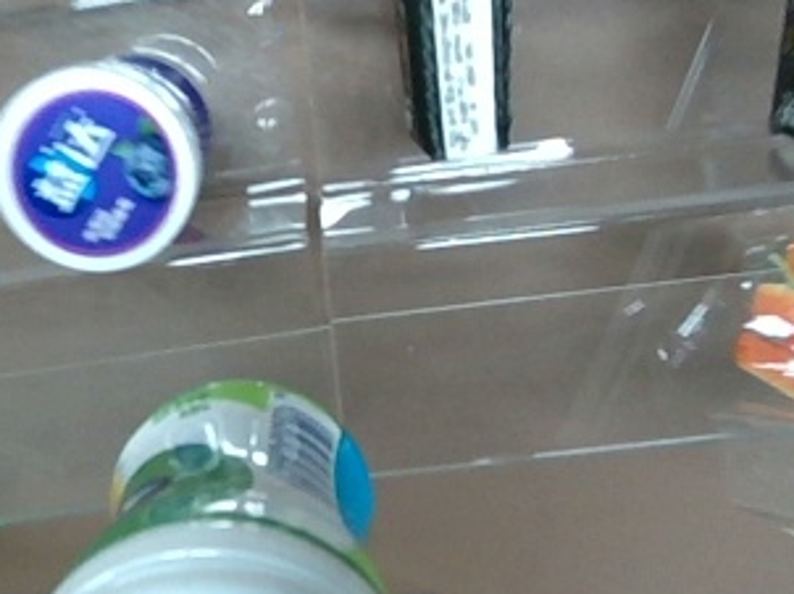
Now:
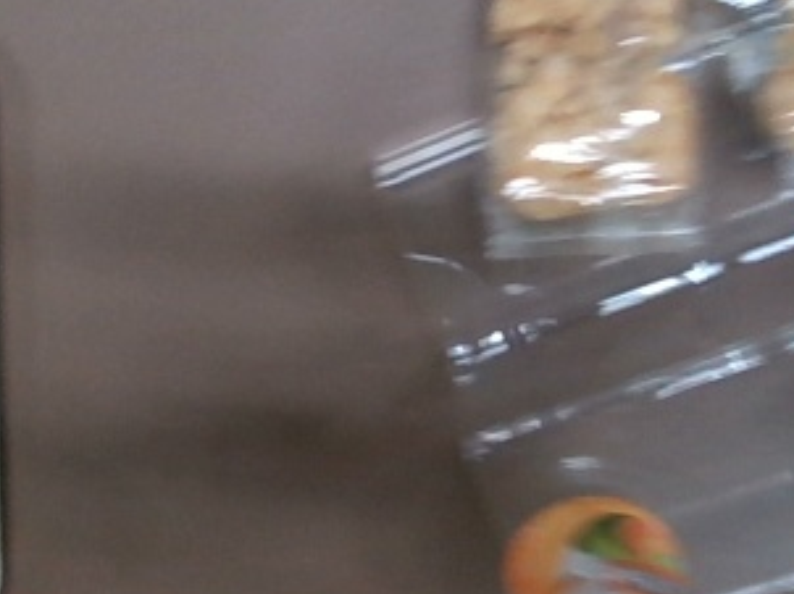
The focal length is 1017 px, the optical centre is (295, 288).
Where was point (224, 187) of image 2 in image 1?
out of view
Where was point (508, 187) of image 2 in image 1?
out of view
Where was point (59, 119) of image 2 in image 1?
out of view
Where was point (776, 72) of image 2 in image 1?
out of view
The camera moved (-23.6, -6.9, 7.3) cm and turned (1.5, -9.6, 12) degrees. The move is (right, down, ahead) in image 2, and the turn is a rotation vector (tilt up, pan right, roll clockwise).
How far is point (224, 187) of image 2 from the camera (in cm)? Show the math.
In image 1: out of view, so can't triangulate
Estimated depth ≈ 38.6 cm
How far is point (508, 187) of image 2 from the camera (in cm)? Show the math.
In image 1: out of view, so can't triangulate
Estimated depth ≈ 32.0 cm
